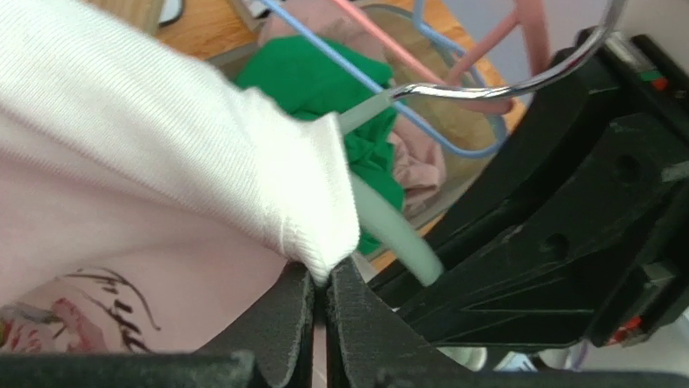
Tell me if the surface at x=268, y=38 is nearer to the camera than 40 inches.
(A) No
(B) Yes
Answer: (B) Yes
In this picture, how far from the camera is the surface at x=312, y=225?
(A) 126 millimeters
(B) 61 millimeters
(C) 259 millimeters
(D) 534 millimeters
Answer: (A) 126 millimeters
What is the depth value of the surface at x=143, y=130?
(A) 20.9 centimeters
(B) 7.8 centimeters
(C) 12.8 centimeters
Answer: (C) 12.8 centimeters
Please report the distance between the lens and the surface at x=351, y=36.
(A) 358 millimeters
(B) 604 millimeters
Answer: (B) 604 millimeters
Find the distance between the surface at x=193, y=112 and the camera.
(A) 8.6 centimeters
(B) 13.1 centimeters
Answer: (B) 13.1 centimeters
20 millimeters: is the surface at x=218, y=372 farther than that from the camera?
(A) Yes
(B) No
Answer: (A) Yes
